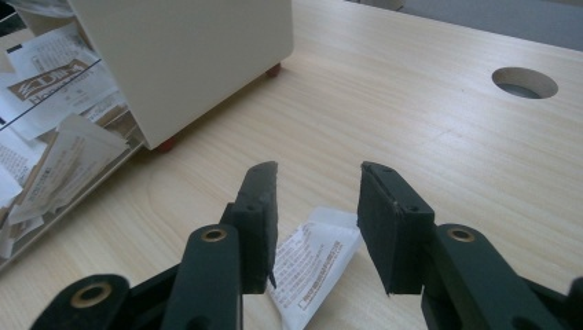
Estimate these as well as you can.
**Question:** How far does the white printed sachet at x=312, y=256 lie from the point of view of this shot? Report lengths in cm. Roughly is fine.
**Answer:** 15

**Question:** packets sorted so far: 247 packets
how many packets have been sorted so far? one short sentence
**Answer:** 247 packets have been sorted so far.

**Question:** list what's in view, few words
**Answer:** gripper fingers, printed packets, beige holder, wood-look table with hole

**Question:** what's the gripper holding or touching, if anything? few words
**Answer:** not clearly holding anything

**Question:** depth check: the spot at x=259, y=191 beyond the spot at x=235, y=43? Reply YES or NO.
**Answer:** NO

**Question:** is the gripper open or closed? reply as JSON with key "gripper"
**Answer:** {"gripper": "open"}

**Question:** Does the spot at x=239, y=132 lie farther from the camera than the spot at x=24, y=99? Reply YES or NO.
**Answer:** YES

**Question:** Where along the depth axis is the spot at x=179, y=180, counting from the camera? Report lengths in cm. Roughly is fine.
**Answer:** 21

